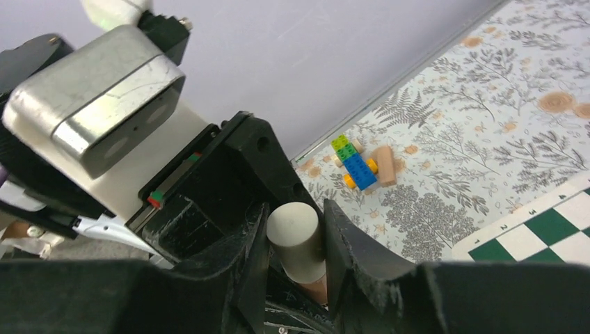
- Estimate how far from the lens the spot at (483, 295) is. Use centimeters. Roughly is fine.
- 3 cm
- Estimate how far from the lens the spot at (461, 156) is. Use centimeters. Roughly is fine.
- 47 cm
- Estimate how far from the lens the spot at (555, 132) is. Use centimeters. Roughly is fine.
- 41 cm
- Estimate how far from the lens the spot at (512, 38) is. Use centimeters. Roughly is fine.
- 54 cm
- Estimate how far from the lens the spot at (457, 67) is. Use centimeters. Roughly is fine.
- 58 cm
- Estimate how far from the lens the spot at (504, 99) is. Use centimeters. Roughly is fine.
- 48 cm
